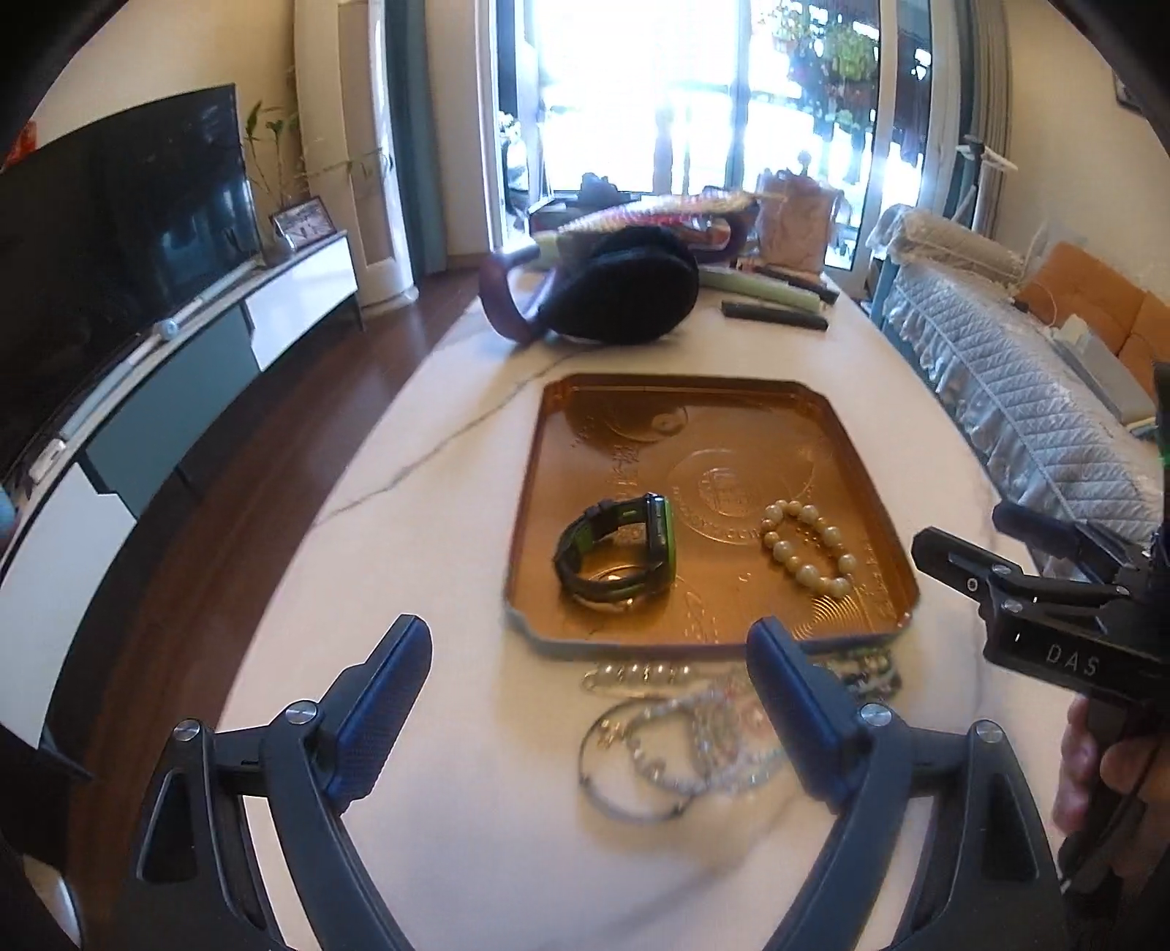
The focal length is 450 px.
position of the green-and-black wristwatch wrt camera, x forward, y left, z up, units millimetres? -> (259, -11, -12)
